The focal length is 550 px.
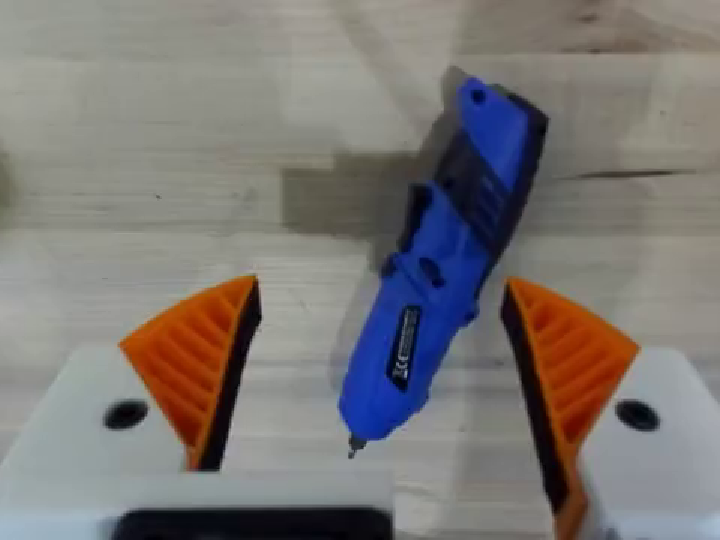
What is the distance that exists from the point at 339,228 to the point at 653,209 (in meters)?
0.17

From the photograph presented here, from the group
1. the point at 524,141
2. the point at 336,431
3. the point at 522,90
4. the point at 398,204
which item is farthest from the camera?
the point at 336,431

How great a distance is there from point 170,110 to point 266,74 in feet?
0.18

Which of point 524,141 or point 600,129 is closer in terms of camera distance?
point 524,141

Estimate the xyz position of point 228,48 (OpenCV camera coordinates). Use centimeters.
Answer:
(-6.5, -10.9, 27.0)

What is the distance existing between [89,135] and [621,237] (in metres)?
0.29

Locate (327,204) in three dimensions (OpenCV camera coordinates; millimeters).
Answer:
(-18, -36, 303)

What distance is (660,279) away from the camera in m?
0.31

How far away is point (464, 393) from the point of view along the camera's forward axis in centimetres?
35.4

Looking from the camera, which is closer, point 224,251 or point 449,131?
point 449,131

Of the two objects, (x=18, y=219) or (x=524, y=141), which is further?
(x=18, y=219)

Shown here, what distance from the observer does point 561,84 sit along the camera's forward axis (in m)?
0.27

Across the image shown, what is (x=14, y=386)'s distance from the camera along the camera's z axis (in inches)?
14.96

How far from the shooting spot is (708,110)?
10.45 inches

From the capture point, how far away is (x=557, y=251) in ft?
1.00

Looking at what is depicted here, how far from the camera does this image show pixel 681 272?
12.02 inches

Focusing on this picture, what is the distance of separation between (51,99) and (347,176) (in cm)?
16.0

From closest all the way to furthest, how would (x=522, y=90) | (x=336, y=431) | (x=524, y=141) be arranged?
(x=524, y=141) < (x=522, y=90) < (x=336, y=431)

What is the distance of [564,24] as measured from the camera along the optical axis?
253mm

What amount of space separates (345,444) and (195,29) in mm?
276

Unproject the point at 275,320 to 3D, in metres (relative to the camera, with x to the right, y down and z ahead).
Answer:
(-0.052, 0.031, 0.340)

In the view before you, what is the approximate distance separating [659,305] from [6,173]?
378 mm

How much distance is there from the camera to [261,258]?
322 millimetres
